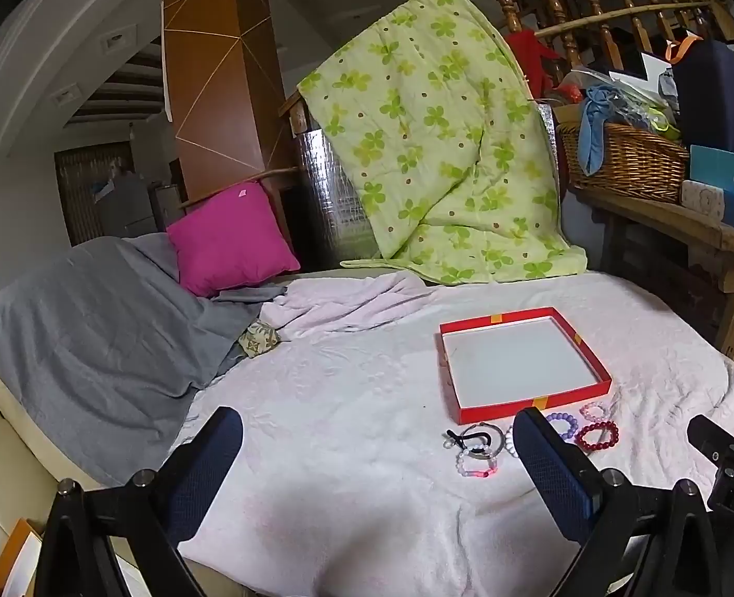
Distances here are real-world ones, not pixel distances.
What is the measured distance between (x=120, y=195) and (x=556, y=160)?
4.74 metres

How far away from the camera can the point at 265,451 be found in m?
0.46

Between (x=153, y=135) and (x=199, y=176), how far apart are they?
14.075 ft

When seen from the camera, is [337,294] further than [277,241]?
No

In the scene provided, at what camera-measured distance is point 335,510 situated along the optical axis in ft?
1.12

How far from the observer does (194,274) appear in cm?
87.4

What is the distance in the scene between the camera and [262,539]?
0.31m

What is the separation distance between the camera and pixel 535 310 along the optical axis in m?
0.63

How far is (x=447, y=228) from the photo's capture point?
3.582ft

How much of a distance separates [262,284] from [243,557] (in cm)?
82.0

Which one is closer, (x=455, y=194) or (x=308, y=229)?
(x=455, y=194)

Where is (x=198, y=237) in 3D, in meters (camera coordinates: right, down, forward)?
(-0.557, -0.208, 0.935)

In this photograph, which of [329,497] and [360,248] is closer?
[329,497]

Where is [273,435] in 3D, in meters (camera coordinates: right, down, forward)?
(-0.163, 0.233, 0.495)

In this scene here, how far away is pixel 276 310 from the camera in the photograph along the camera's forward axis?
882mm

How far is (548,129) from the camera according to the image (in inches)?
36.72

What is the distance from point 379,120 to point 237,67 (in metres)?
0.59
